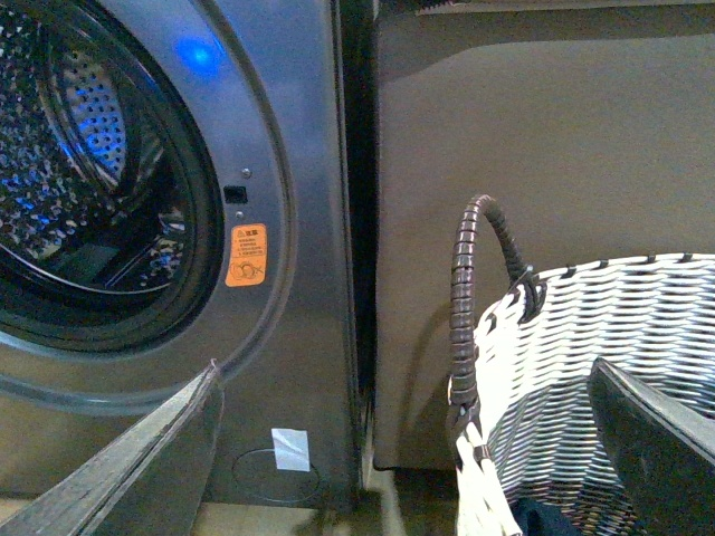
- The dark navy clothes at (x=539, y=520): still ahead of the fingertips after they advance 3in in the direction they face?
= Yes
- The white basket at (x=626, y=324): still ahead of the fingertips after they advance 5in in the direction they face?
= Yes
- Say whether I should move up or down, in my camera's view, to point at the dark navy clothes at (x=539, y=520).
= down
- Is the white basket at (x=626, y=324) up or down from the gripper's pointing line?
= down
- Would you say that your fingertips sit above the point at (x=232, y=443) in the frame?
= Yes
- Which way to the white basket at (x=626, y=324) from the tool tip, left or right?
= right
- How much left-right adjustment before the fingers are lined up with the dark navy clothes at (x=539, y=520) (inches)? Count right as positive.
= +6.4
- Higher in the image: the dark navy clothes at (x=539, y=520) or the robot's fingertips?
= The robot's fingertips
